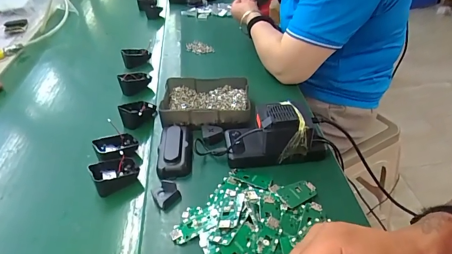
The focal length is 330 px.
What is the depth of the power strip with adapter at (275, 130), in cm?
50.8
